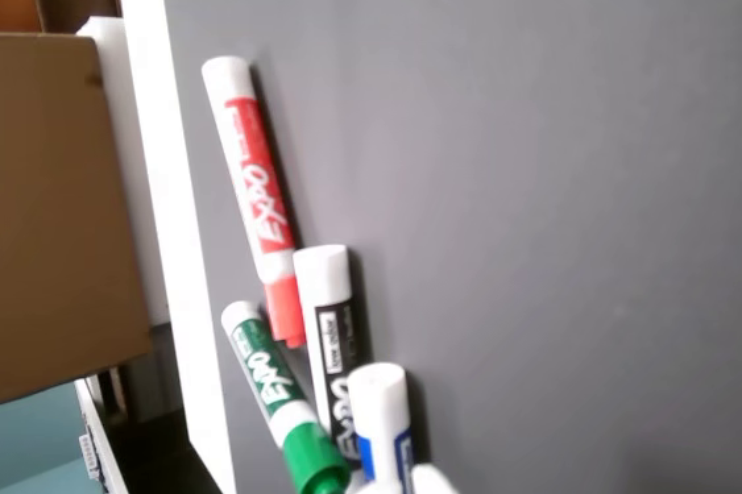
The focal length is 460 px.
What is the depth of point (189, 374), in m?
0.429
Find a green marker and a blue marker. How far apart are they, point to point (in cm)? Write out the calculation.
Green marker: pixel (319, 472), depth ≈ 14.6 cm
Blue marker: pixel (377, 385), depth ≈ 14.6 cm
Difference across the image ≈ 3.3 cm
Depth difference = 14.6 - 14.6 = 0.0 cm
Distance = √(difference across the image² + depth difference²) = √(3.3² + 0.0²) = 3.3 cm
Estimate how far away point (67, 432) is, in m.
3.220
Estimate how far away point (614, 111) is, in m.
0.086
